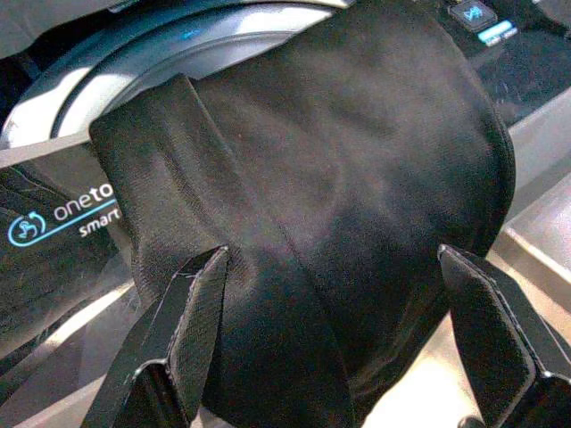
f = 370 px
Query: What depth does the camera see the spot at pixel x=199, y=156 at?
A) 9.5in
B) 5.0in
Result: B
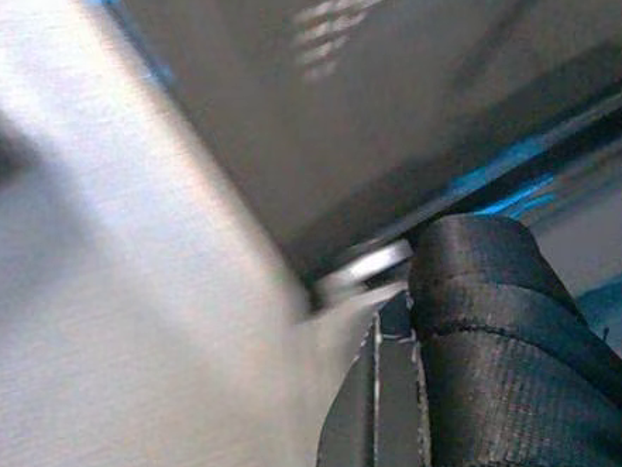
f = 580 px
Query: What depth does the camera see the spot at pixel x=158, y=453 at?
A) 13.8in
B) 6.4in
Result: A
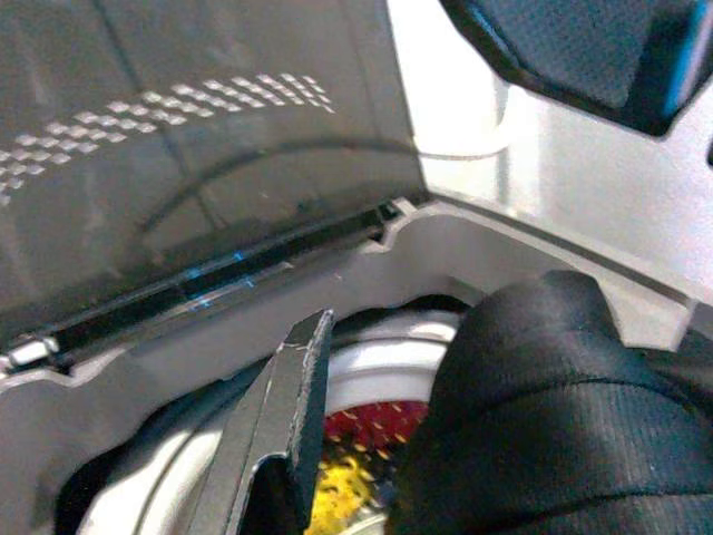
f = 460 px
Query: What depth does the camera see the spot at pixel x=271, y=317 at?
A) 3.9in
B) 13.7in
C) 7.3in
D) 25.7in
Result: B
